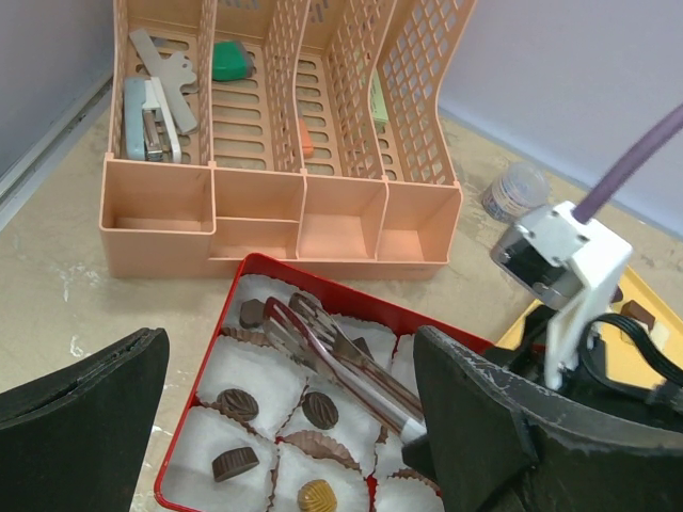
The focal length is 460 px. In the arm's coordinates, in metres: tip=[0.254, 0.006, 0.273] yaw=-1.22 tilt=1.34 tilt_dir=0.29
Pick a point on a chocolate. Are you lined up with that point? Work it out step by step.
Chocolate: pixel (235, 461)
Spot straight below the gripper: (211, 437)
Gap right in the image ≈ 0.019 m
Gap up in the image ≈ -0.017 m
Image right, in the arm's axes = (cos(yaw), sin(yaw)) = (cos(-1.22), sin(-1.22)) = (0.344, -0.939)
Image up, in the arm's axes = (-sin(yaw), cos(yaw)) = (0.939, 0.344)
Move = gap right * image right + gap up * image up = 0.019 * (0.344, -0.939) + (-0.017) * (0.939, 0.344) = (-0.009, -0.024) m
New position = tip + move = (0.254, 0.006) + (-0.009, -0.024) = (0.245, -0.018) m
Distance to move = sqrt((-0.009)^2 + (-0.024)^2) = 0.026 m
Lined up (within 0.02 m)? 0.026 >= 0.02, so no
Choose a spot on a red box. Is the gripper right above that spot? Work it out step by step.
Red box: pixel (345, 301)
Spot straight below the gripper: (211, 437)
Gap right in the image ≈ 0.104 m
Gap up in the image ≈ 0.118 m
Image right, in the arm's axes = (cos(yaw), sin(yaw)) = (cos(-1.22), sin(-1.22)) = (0.344, -0.939)
Image up, in the arm's axes = (-sin(yaw), cos(yaw)) = (0.939, 0.344)
Move = gap right * image right + gap up * image up = 0.104 * (0.344, -0.939) + 0.118 * (0.939, 0.344) = (0.147, -0.057) m
New position = tip + move = (0.254, 0.006) + (0.147, -0.057) = (0.401, -0.051) m
Distance to move = sqrt(0.147^2 + (-0.057)^2) = 0.158 m
Lined up (within 0.02 m)? 0.158 >= 0.02, so no
